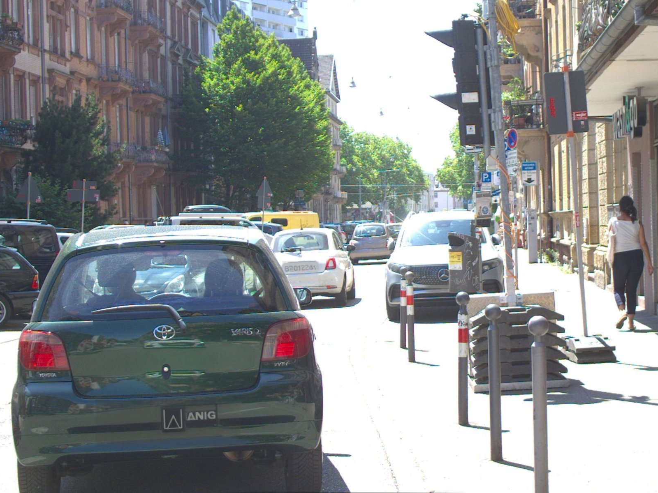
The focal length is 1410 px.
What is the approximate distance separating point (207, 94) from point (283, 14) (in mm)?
30908

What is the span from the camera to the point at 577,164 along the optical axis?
28.5 metres

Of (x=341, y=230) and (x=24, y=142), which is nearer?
(x=341, y=230)

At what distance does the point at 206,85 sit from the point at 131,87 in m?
5.67

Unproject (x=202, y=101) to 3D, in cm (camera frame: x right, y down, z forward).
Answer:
(-709, -806, 7876)

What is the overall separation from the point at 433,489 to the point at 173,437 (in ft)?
5.63

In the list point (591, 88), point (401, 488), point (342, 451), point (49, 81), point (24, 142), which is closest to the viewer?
point (401, 488)

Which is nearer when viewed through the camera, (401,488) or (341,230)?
(401,488)

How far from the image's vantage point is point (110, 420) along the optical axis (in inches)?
267

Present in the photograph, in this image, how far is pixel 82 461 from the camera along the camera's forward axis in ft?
22.7

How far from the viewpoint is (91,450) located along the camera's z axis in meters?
6.65

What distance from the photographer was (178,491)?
7.78m

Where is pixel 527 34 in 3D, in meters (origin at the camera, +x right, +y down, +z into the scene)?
(6.34, -6.73, 44.88)

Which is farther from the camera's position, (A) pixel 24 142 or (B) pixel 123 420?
(A) pixel 24 142

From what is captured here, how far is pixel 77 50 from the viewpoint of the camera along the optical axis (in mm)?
67267

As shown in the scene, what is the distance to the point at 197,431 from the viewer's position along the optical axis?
701cm

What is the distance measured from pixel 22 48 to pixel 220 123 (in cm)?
2160

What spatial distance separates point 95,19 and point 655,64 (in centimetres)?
5598

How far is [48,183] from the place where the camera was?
50844 millimetres

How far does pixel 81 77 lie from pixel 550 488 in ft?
197

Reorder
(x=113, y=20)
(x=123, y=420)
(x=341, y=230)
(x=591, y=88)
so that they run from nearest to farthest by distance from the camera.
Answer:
(x=123, y=420) → (x=591, y=88) → (x=341, y=230) → (x=113, y=20)

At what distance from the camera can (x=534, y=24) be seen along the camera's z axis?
41.0 metres

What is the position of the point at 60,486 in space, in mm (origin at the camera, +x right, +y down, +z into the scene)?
(-1409, 1248, 7394)
